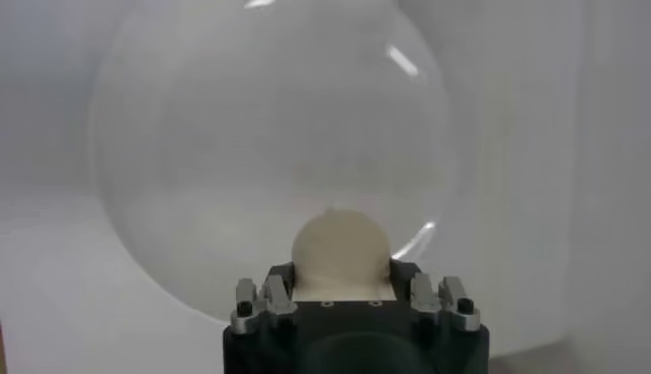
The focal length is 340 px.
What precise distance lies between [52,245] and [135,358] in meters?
0.118

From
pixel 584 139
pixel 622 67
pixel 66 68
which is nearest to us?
pixel 66 68

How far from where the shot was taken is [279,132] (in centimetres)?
30.1

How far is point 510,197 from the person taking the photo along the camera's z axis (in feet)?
1.253

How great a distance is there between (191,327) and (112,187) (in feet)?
0.459

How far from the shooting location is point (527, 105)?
373mm

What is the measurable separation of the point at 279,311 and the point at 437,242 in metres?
0.251

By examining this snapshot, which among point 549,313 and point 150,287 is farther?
point 549,313

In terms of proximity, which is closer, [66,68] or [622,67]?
[66,68]

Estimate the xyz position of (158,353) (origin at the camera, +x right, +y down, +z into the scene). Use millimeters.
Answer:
(-151, 142, 295)

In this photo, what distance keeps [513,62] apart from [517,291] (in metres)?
0.265

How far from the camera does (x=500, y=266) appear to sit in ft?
1.281

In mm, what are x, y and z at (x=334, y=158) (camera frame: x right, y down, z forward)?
(6, -33, 317)

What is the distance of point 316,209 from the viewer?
0.317 m

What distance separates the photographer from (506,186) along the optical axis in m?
0.378

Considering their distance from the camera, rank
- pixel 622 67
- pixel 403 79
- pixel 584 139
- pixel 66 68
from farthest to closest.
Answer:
pixel 584 139
pixel 622 67
pixel 403 79
pixel 66 68

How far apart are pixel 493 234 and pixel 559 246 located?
0.340ft

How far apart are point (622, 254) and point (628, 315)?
0.067 meters

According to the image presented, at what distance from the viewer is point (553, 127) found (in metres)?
0.387

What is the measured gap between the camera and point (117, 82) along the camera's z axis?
255 mm

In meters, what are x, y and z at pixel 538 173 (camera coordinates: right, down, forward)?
(0.246, -0.023, 0.389)

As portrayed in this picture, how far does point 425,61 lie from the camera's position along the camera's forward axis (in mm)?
306

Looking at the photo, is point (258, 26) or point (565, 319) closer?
point (258, 26)
